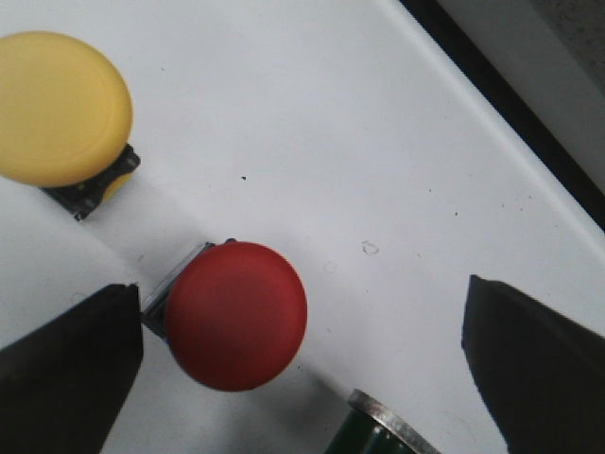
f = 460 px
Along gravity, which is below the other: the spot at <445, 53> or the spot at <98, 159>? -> The spot at <445, 53> is lower.
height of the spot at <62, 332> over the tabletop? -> It's 0.110m up.
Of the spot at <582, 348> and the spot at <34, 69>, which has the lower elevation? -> It's the spot at <34, 69>.
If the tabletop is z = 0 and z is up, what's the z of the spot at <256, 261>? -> Its height is 0.074m.
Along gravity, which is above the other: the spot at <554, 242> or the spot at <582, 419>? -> The spot at <582, 419> is higher.
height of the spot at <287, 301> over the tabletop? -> Its height is 0.074m.
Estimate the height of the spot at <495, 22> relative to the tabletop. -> It's 0.029m up.
